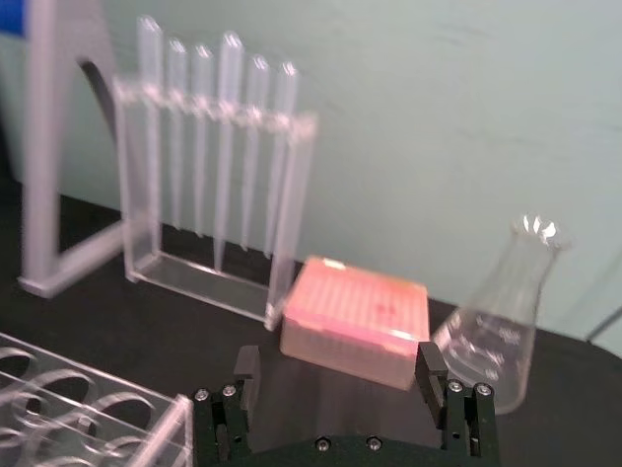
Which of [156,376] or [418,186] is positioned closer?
[156,376]

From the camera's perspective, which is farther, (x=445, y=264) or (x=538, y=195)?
(x=445, y=264)

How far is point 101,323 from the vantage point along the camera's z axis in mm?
327

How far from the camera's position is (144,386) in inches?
11.07

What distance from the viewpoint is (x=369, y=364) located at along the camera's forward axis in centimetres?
31.6

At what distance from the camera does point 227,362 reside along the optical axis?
1.023 ft

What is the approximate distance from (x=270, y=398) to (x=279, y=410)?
12mm

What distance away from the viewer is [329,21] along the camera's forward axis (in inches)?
23.93

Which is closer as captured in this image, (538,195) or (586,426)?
(586,426)

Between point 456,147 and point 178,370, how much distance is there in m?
0.556

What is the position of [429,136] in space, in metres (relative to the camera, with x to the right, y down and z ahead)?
(0.199, -0.163, 0.655)

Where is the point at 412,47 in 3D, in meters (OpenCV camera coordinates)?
(0.157, -0.287, 0.599)

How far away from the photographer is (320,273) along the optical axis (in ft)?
1.144

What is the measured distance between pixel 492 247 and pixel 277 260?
536 millimetres

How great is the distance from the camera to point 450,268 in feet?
2.482

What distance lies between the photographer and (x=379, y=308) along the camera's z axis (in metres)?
0.321

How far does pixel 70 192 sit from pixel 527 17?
95.8 centimetres

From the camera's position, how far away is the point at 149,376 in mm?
289

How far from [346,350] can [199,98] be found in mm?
231

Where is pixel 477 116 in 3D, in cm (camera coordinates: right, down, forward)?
(26.8, -18.7, 62.4)

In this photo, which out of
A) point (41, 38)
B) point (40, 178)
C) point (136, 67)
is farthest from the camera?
point (136, 67)

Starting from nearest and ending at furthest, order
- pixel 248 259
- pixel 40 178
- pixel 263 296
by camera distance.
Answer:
pixel 40 178 → pixel 263 296 → pixel 248 259

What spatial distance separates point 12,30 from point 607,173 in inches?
30.49
